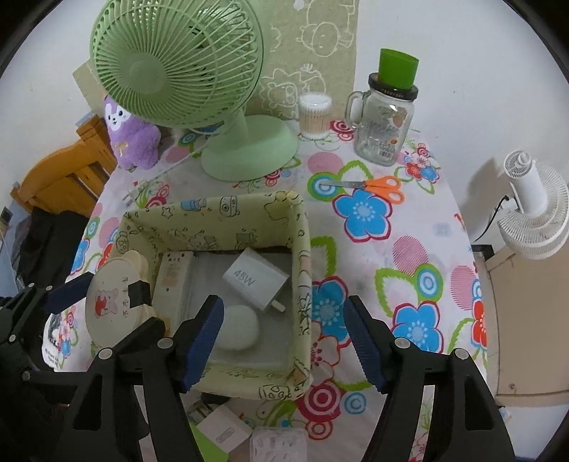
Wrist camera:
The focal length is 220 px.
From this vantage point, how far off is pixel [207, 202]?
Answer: roughly 18.5 cm
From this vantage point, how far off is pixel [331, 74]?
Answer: roughly 30.1 cm
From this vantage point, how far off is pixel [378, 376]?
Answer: roughly 6.4 cm
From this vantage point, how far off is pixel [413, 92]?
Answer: roughly 19.6 cm
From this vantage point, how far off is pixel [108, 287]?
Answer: roughly 12.4 cm
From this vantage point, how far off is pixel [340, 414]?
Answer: roughly 17.2 cm
